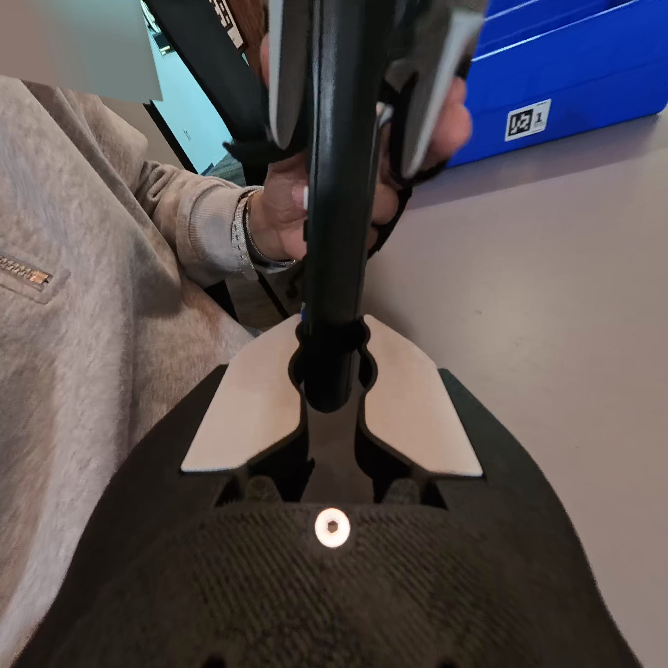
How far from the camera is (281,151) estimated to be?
0.148m

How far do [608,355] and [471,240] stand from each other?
5.74 inches

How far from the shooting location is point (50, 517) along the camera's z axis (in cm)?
14.1

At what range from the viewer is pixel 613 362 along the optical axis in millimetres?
162

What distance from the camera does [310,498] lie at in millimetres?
164

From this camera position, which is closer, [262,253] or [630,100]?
[262,253]

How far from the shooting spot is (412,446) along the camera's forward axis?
0.070 metres

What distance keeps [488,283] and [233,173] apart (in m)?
3.978

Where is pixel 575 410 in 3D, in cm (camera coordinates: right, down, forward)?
(13.1, 4.2, 15.3)

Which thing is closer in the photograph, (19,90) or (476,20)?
(476,20)

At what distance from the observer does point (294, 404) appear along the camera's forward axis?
80 millimetres

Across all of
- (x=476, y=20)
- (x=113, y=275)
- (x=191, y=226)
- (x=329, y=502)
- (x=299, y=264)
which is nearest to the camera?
(x=476, y=20)

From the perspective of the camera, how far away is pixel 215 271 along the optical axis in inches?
12.24

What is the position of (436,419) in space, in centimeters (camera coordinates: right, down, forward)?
(2.8, 2.3, 7.7)

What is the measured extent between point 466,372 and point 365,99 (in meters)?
0.161

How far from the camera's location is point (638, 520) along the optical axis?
120 millimetres

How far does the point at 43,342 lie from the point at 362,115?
0.203m
